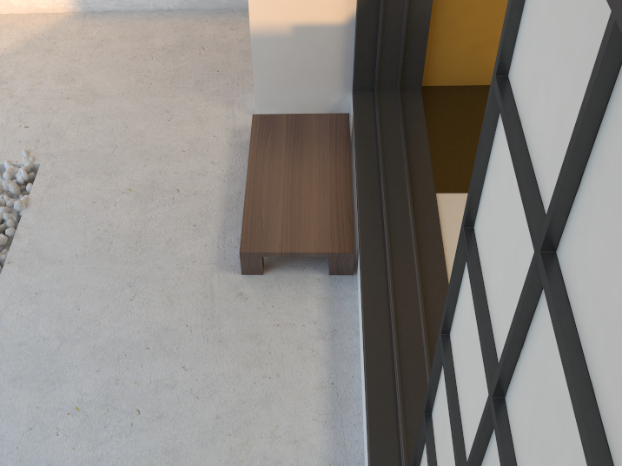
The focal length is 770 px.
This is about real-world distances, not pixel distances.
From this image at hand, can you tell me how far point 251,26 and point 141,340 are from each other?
1.18m

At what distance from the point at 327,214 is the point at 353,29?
0.70 metres

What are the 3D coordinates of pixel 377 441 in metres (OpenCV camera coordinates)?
(0.16, 0.50, 1.82)

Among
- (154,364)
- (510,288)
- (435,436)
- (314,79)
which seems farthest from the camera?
(314,79)

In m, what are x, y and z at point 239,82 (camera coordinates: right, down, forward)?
(-0.29, -0.60, 3.16)

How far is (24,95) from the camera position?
3.12 metres

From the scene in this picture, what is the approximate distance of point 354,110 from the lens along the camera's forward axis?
9.13 ft

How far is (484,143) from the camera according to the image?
1.08m

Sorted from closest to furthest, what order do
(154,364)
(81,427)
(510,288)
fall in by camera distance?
(510,288), (81,427), (154,364)

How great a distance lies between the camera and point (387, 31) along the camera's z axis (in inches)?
106

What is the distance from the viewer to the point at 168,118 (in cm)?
300

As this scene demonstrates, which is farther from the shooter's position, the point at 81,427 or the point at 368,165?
the point at 368,165

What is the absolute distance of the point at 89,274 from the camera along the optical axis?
2.41m

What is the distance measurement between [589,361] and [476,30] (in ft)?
7.35

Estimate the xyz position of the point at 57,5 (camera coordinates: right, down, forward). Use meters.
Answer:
(-1.16, -1.03, 3.56)

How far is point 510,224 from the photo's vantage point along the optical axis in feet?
3.17

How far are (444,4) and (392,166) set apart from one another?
0.58m

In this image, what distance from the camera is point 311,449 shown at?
77.1 inches

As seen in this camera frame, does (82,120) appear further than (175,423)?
Yes

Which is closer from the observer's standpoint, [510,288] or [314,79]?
[510,288]

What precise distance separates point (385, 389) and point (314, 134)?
1113mm

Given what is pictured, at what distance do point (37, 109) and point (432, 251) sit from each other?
1717mm

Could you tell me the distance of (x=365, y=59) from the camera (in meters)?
2.78
